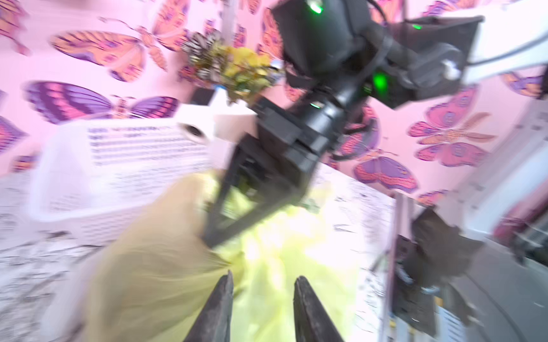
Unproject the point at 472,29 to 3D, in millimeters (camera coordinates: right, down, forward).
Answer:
(153, -102, 171)

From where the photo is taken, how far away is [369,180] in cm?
73.0

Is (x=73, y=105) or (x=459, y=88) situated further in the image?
(x=73, y=105)

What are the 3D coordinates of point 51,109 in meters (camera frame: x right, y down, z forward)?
(-0.488, -0.127, 0.445)

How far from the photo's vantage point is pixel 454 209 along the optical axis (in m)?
0.354

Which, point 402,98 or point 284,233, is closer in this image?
point 284,233

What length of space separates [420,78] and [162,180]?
49.8cm

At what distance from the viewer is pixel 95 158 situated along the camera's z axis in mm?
448

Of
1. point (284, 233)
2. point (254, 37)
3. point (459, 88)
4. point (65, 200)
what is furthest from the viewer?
point (254, 37)

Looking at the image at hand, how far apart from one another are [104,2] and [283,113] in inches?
22.70

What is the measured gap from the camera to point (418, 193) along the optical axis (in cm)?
67.3

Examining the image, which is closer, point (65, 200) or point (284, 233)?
point (284, 233)

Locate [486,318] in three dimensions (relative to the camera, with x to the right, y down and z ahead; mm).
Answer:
(391, 255, 420)

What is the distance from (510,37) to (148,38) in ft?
2.281

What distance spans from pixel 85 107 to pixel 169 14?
32.3 centimetres

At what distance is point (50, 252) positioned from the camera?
315mm

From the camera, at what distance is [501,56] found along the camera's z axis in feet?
0.614

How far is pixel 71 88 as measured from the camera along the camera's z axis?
461 mm

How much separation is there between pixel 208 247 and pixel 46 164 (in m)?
0.351

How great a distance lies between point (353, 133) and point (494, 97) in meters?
0.548

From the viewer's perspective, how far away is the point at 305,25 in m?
0.160

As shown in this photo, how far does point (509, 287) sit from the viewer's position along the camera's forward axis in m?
0.497

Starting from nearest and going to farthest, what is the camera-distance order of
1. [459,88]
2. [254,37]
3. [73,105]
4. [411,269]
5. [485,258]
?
[459,88] < [411,269] < [73,105] < [485,258] < [254,37]
